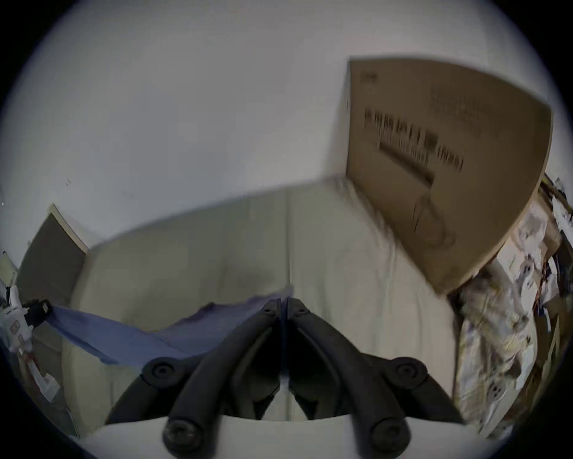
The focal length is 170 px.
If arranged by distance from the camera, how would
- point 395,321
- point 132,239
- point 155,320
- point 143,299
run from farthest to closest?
1. point 132,239
2. point 143,299
3. point 155,320
4. point 395,321

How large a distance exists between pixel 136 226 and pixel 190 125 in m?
0.500

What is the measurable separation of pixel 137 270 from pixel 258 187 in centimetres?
52.3

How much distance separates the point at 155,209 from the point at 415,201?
92.3cm

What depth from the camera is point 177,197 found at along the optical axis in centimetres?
59.7

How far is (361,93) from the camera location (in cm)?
41.7

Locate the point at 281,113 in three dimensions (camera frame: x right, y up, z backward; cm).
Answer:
(-1.6, 37.3, -48.0)

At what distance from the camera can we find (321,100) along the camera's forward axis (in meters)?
0.466

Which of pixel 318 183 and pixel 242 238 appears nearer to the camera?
pixel 242 238

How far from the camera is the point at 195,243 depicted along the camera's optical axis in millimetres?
470

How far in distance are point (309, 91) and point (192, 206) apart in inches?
23.24

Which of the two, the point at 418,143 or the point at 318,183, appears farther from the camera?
the point at 318,183

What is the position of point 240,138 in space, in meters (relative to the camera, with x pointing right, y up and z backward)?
(-0.152, 0.302, -0.510)

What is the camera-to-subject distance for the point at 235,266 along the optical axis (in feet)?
1.334

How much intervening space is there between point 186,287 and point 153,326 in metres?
0.141

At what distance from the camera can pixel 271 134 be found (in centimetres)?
52.5

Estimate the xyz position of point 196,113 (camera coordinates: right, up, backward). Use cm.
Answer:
(-27.7, 35.7, -40.7)

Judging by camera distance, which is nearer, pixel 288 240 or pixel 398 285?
pixel 398 285

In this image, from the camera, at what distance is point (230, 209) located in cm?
56.2

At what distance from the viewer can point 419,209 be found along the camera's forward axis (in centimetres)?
35.0

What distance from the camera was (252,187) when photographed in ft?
2.140

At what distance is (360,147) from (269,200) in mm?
381

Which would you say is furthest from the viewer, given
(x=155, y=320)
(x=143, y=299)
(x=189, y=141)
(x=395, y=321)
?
(x=189, y=141)
